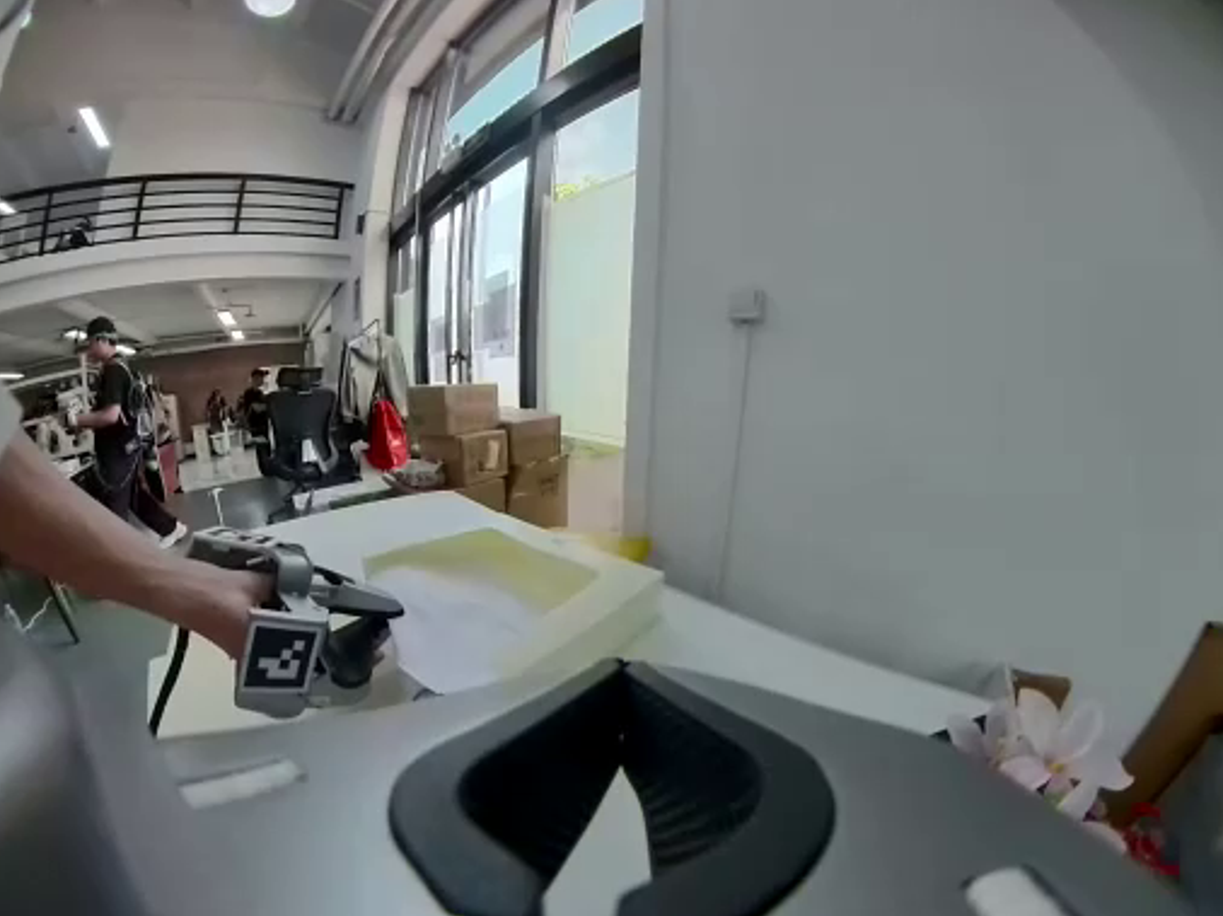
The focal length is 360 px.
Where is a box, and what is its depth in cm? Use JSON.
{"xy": [438, 409], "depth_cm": 112.0}
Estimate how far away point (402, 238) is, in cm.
279.9
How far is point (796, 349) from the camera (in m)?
0.79
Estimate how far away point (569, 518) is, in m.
1.94
